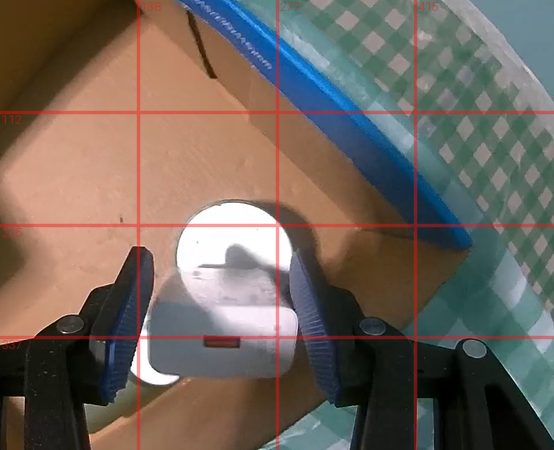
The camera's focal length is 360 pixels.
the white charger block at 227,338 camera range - 11.1 cm.
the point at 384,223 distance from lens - 14.9 cm.
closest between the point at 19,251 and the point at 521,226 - The point at 19,251.
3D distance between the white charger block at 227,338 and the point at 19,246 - 17.2 cm.
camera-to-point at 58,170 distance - 19.1 cm.
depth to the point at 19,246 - 19.1 cm.
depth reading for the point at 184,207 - 19.8 cm.
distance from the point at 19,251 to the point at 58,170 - 6.3 cm.
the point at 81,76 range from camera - 18.9 cm.
